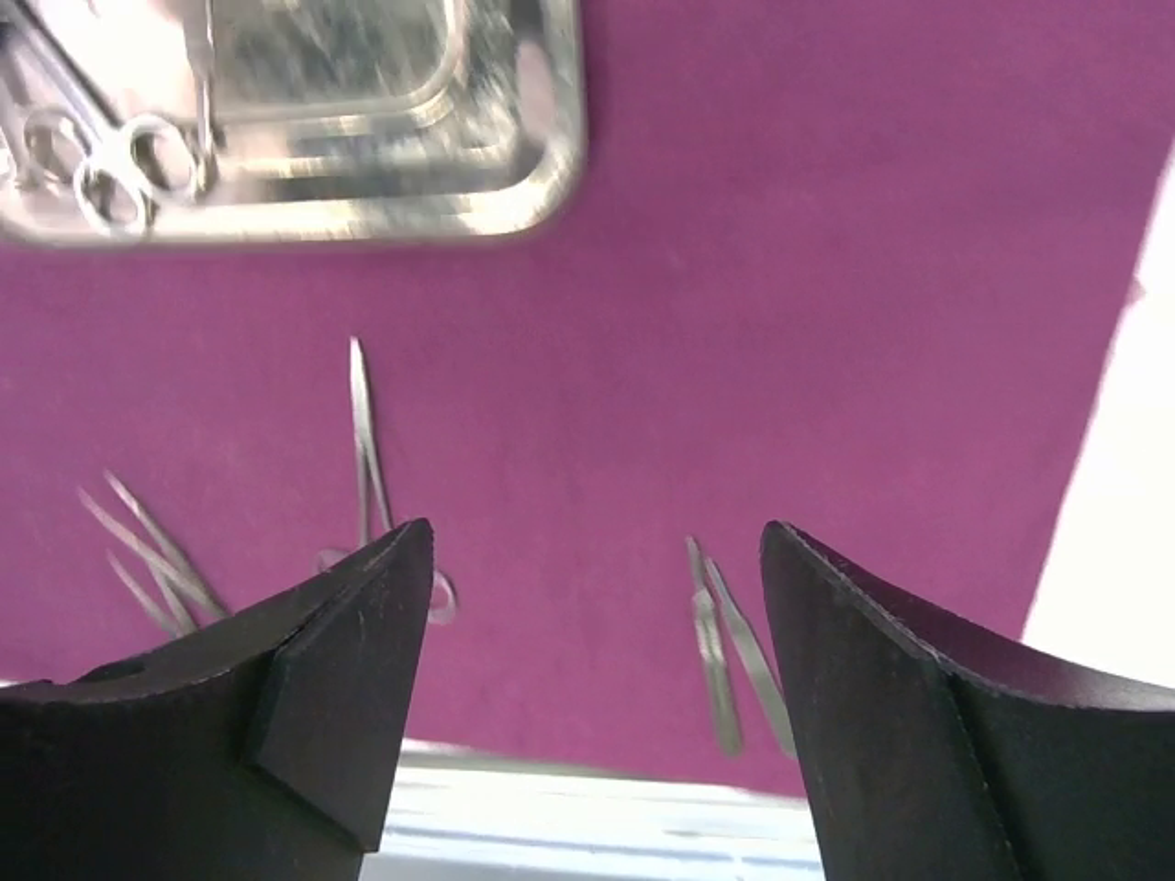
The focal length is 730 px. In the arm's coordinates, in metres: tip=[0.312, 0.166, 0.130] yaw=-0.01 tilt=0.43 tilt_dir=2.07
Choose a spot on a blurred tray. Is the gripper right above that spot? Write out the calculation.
Blurred tray: at (553, 166)
Going straight down, the gripper lands at: (674, 343)
Gap right in the picture ≈ -0.040 m
Gap up in the picture ≈ 0.058 m
Picture right, in the arm's axes = (cos(yaw), sin(yaw)) = (cos(-0.01), sin(-0.01)) = (1.000, -0.010)
Picture up, in the arm's axes = (-sin(yaw), cos(yaw)) = (0.010, 1.000)
Move = gap right × picture right + gap up × picture up = -0.040 × (1.000, -0.010) + 0.058 × (0.010, 1.000) = (-0.039, 0.058) m
Target = tip + move = (0.312, 0.166) + (-0.039, 0.058) = (0.273, 0.224) m
Length of the move = √((-0.039)² + 0.058²) = 0.070 m
Lined up (within 0.02 m)? 0.070 ≥ 0.02, so no
